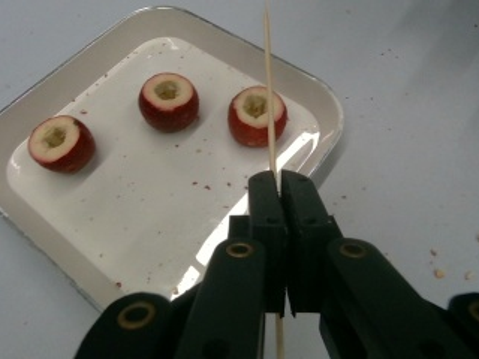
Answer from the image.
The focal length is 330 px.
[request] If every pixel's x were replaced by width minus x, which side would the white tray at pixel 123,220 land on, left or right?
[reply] right
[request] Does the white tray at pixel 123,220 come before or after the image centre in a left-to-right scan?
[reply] before
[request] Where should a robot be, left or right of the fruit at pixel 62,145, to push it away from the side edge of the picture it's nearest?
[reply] left
